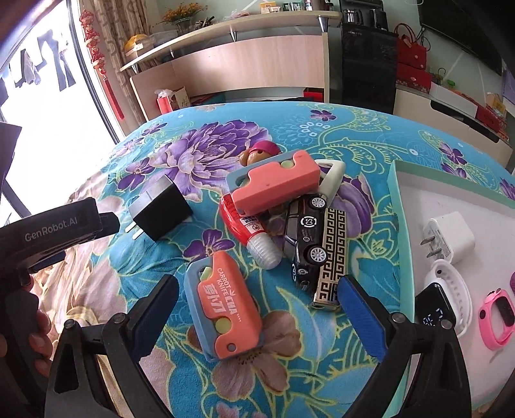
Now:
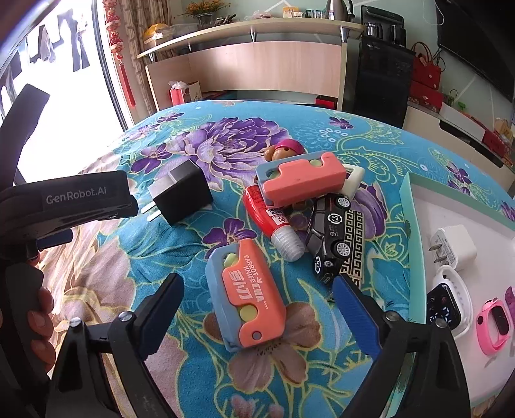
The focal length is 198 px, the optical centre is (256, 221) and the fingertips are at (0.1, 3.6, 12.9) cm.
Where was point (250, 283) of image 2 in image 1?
[223, 296]
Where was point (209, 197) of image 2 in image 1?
[188, 209]
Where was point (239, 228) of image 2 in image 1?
[217, 239]
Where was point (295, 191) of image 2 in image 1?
[266, 197]
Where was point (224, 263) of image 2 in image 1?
[200, 277]
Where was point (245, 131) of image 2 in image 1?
[225, 135]
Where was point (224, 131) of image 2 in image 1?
[204, 138]
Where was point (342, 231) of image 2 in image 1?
[319, 233]
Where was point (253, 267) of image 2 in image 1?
[226, 279]
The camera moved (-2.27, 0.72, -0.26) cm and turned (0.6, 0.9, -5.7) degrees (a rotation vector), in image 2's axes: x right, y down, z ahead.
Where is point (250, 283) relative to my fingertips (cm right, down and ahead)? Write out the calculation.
Same point in image 1: (223, 296)
Lens distortion: small
Without the rotation = (223, 296) rotated by (-0.6, -0.9, 5.7) degrees = (212, 295)
Disparity in x = 212 - 250 = -38 px
Pixels from centre = 212 - 256 = -44 px
Depth = (focal length × move right - pixels from centre × move ahead) / disparity = (198 × (-2.27) - (-44) × (-0.26)) / (-38) = (-449.46 - 11.44) / (-38) = -460.9 / (-38) = 12.1 cm
Right of the camera = (x - centre x) × depth / focal length = (250 - 256) × 12.1 / 198 = -0.4 cm
Down from the camera = (y - centre y) × depth / focal length = (283 - 221) × 12.1 / 198 = 3.8 cm
Offset = (right, down, depth) - fingertips = (-0.4, 3.8, 12.1) - (0.1, 3.6, 12.9) = (-0.5, 0.2, -0.8) cm
If I closed now, would that point be between the fingertips? yes
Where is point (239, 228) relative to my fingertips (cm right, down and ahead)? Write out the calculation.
Same point in image 1: (217, 239)
Lens distortion: small
Without the rotation = (217, 239) rotated by (-0.6, -0.9, 5.7) degrees = (212, 237)
Disparity in x = 212 - 239 = -27 px
Pixels from centre = 212 - 256 = -44 px
Depth = (focal length × move right - pixels from centre × move ahead) / disparity = (198 × (-2.27) - (-44) × (-0.26)) / (-27) = (-449.46 - 11.44) / (-27) = -460.9 / (-27) = 17.1 cm
Right of the camera = (x - centre x) × depth / focal length = (239 - 256) × 17.1 / 198 = -1.5 cm
Down from the camera = (y - centre y) × depth / focal length = (228 - 221) × 17.1 / 198 = 0.6 cm
Offset = (right, down, depth) - fingertips = (-1.5, 0.6, 17.1) - (0.1, 3.6, 12.9) = (-1.6, -3.0, 4.2) cm
If I closed now, would that point be between the fingertips? no
